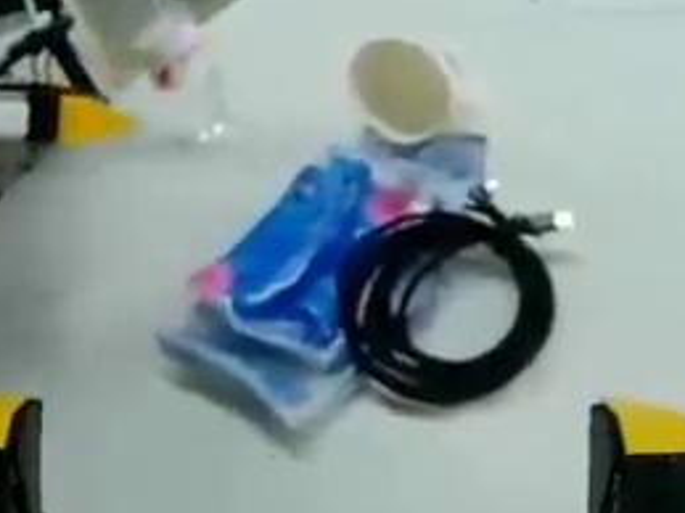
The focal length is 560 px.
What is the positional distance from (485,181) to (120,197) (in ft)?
1.073

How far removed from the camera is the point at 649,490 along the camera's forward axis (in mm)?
78

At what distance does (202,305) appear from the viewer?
0.316 m

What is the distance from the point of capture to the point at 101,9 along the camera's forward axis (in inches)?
157.04

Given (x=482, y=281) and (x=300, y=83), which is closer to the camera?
(x=482, y=281)

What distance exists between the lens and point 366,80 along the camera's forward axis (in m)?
0.365

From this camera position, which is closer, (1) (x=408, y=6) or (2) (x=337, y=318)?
(2) (x=337, y=318)

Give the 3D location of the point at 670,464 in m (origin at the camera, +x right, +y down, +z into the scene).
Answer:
(0.057, 0.039, 0.082)

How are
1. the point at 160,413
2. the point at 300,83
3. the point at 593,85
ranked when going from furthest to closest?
the point at 300,83, the point at 593,85, the point at 160,413

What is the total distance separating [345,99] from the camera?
0.486 meters

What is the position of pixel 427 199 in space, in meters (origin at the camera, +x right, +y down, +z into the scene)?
(0.052, -0.034, 0.338)

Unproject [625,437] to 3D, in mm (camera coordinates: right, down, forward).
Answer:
(52, 36, 91)

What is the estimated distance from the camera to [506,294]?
0.946ft

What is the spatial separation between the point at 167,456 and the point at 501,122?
31.2 cm

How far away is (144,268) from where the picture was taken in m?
0.403

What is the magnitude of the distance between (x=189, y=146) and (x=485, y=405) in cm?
38.2

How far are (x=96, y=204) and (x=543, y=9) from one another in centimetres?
47.8

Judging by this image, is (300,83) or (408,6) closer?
(300,83)

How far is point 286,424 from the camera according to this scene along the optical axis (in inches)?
10.10

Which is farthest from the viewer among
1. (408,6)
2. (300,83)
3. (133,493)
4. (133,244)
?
(408,6)

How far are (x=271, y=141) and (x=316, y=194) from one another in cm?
13.1

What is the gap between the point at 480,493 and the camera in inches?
8.76

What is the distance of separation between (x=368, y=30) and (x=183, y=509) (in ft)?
1.674
